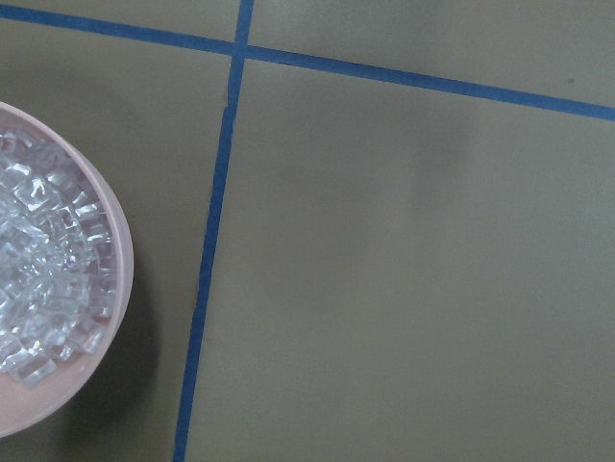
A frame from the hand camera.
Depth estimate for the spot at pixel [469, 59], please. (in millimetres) approximately 347 millimetres
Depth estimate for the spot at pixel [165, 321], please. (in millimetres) approximately 351 millimetres
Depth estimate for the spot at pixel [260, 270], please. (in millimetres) approximately 352 millimetres
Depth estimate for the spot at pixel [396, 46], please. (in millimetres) approximately 345 millimetres
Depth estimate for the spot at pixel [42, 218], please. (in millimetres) approximately 287 millimetres
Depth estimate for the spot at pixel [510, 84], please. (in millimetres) approximately 350 millimetres
